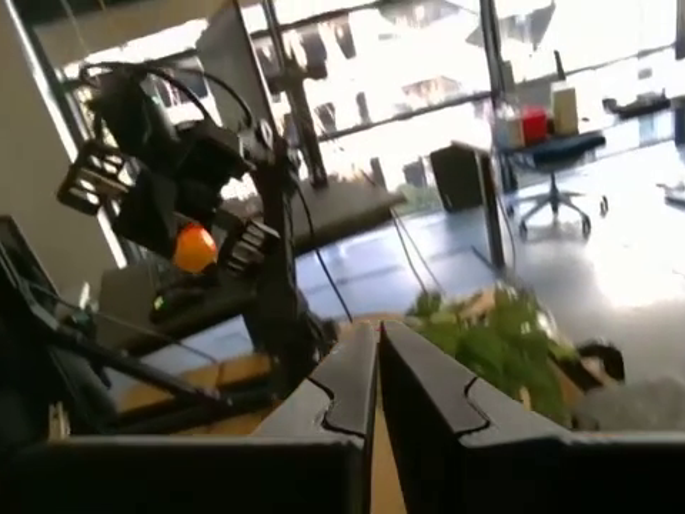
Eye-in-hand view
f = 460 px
Q1. Find the depth of point x=622, y=377. [cm] Round it. Digits only.
A1. 63

Q2. Point x=76, y=420 is how far from the camera, in cm? Round it. Digits only.
A2. 70

Q3. closer to camera: point x=246, y=354 or point x=387, y=169?
A3. point x=246, y=354

Q4. Please tell me the depth of point x=677, y=137 as seen from the camera. [cm] Round it. Digits only.
A4. 365

Q5. For this image, determine the depth of point x=513, y=36. [cm] Round it. Digits only.
A5. 340

Q6. If I'm looking through this camera, how far away is point x=565, y=383, in cm? Round it. Digits only.
A6. 61

